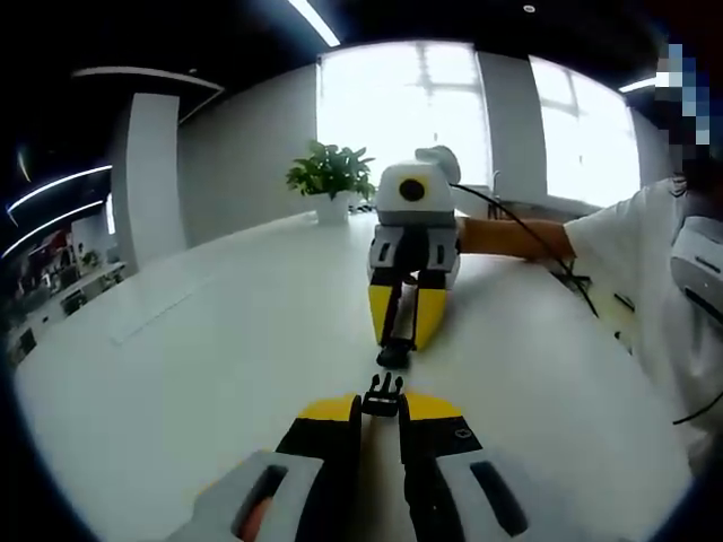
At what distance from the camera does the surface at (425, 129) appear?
1.98 meters

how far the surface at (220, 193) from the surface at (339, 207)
2.39 meters

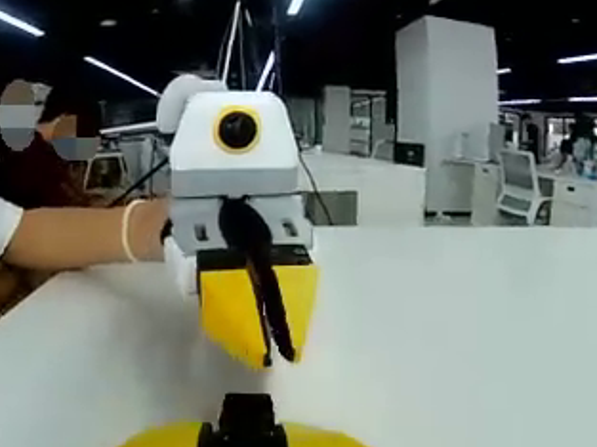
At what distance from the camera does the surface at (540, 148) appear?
4.99 meters

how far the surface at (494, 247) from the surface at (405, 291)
0.26 meters

